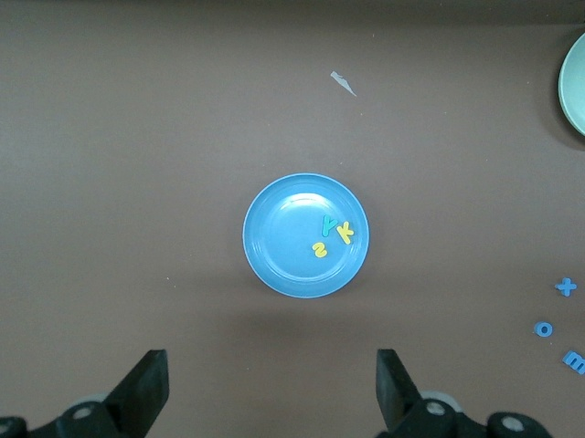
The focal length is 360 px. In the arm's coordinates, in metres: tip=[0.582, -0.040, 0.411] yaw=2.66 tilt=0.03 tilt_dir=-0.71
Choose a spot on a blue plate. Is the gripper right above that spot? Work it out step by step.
Blue plate: at (305, 236)
Going straight down, the gripper lands at: (297, 240)
Offset right in the image: about 0.013 m
Offset up in the image: about 0.006 m
Image right, in the arm's axes = (cos(yaw), sin(yaw)) = (cos(2.66), sin(2.66)) = (-0.886, 0.463)
Image up, in the arm's axes = (-sin(yaw), cos(yaw)) = (-0.463, -0.886)
Move = offset right * image right + offset up * image up = 0.013 * (-0.886, 0.463) + 0.006 * (-0.463, -0.886) = (-0.014, 0.001) m
Goal = tip + move = (0.582, -0.040) + (-0.014, 0.001) = (0.568, -0.039) m
Length of the move = sqrt((-0.014)^2 + 0.001^2) = 0.014 m
Lined up (within 0.02 m)? 0.014 < 0.02, so yes
